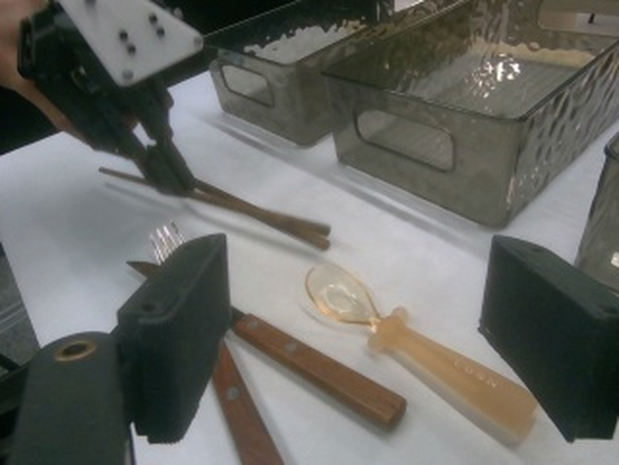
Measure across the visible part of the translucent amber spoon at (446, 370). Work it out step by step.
Actual span ~ 13.8 cm
Edges: (308, 278), (531, 427)
Span in pixels = sqrt((531 - 308)**2 + (427 - 278)**2) = 268 px
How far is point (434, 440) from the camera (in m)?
0.178
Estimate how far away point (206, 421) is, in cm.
20.0
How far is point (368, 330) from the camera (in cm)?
22.5
